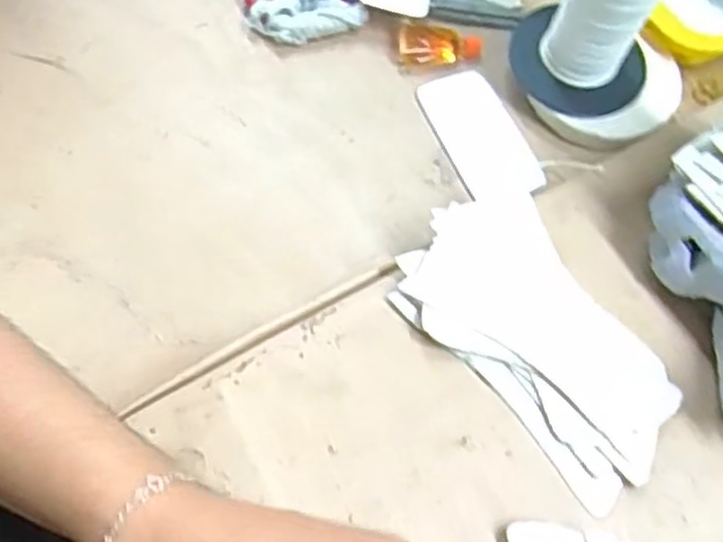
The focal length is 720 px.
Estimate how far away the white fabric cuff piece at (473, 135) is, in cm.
50.5
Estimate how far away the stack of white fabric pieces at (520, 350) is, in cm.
40.7
